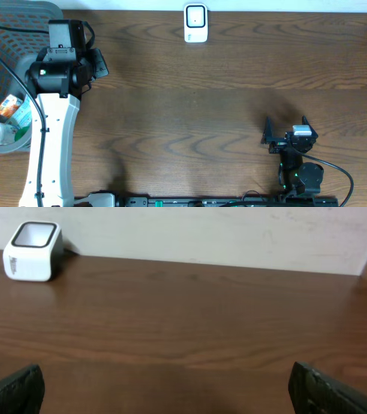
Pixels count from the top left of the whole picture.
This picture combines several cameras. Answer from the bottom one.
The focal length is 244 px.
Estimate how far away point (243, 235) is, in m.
0.592
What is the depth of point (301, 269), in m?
0.638
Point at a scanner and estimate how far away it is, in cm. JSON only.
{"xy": [33, 252], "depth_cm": 45.8}
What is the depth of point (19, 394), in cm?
8.0
